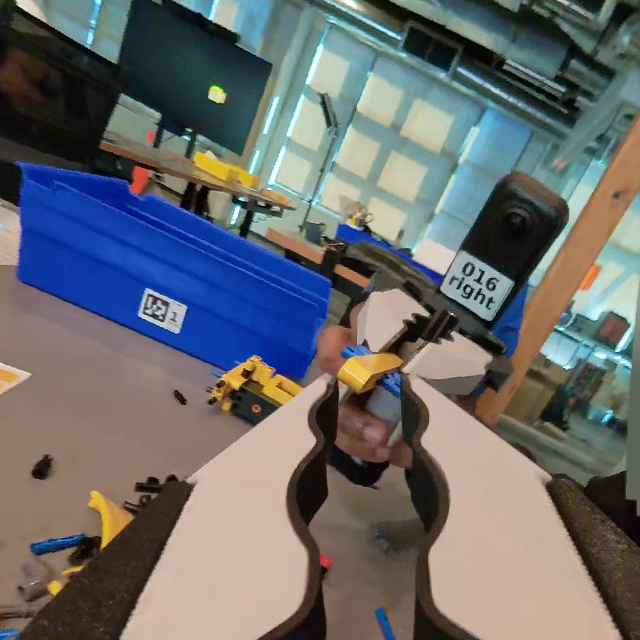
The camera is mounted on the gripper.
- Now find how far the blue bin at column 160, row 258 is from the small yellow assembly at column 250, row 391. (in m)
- Roughly 0.160 m in a straight line.
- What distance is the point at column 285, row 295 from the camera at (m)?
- I'd say 0.501 m.
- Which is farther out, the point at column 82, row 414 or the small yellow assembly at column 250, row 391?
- The small yellow assembly at column 250, row 391 is the more distant one.
